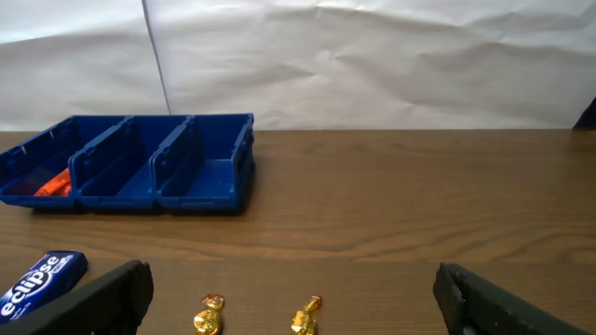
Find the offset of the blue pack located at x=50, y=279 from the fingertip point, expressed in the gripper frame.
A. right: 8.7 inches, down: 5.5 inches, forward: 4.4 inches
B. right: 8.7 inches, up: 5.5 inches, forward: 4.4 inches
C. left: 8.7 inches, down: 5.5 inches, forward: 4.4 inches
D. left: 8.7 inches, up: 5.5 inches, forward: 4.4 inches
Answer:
C. left: 8.7 inches, down: 5.5 inches, forward: 4.4 inches
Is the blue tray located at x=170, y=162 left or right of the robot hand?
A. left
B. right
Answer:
A. left
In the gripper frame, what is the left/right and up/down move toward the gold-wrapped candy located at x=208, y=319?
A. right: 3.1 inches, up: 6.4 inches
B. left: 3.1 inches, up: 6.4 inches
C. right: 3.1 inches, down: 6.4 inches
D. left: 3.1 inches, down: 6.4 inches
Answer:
D. left: 3.1 inches, down: 6.4 inches
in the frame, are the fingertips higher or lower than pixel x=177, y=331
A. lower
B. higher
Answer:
B. higher
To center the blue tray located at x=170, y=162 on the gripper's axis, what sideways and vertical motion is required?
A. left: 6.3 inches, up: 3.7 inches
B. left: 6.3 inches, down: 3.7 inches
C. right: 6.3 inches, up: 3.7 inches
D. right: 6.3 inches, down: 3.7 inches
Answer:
B. left: 6.3 inches, down: 3.7 inches
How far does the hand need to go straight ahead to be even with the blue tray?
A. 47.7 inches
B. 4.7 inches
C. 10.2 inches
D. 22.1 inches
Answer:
C. 10.2 inches
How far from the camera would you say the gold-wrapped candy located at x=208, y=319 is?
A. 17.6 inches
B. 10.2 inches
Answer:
B. 10.2 inches
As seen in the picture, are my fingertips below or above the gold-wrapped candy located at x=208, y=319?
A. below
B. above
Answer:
B. above
